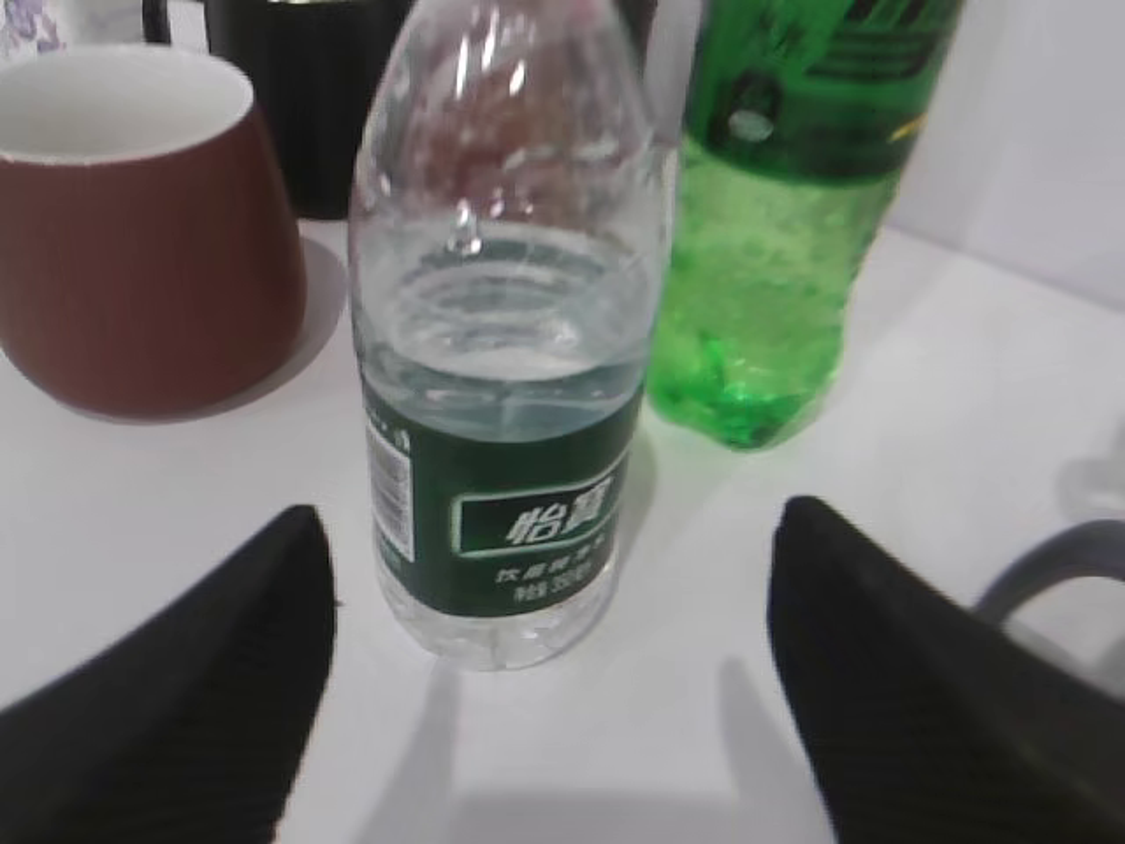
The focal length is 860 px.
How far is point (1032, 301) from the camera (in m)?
0.335
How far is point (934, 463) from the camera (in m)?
0.257
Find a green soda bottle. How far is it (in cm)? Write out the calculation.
Position in the image: (791, 196)
Opposite edges: (681, 171), (876, 234)
Size in the image = √((876 - 681)² + (234 - 171)²) = 205 px
True size ≈ 5.3 cm
Depth = focal length × true size / size in the image = 860 × 5.3 / 205 = 22.2 cm
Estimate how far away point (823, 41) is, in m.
0.184
